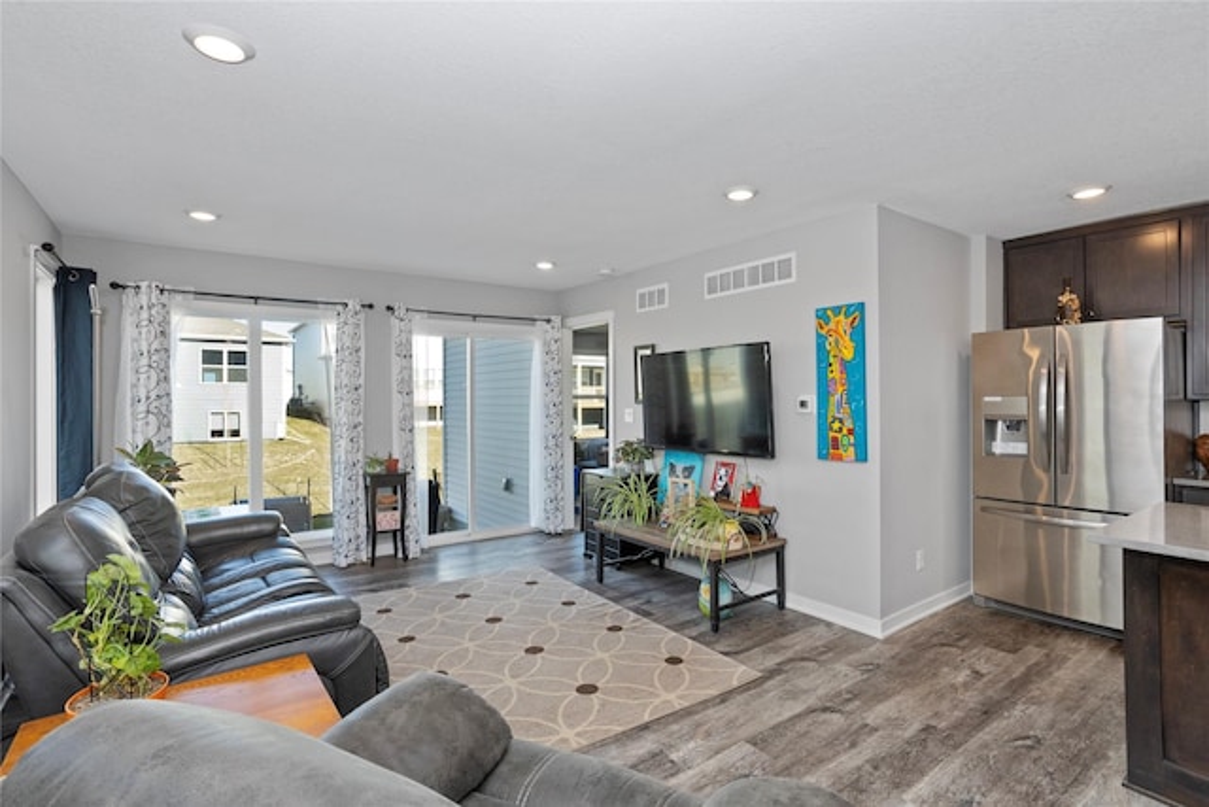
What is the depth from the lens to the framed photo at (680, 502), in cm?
452.3
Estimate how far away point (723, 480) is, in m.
4.520
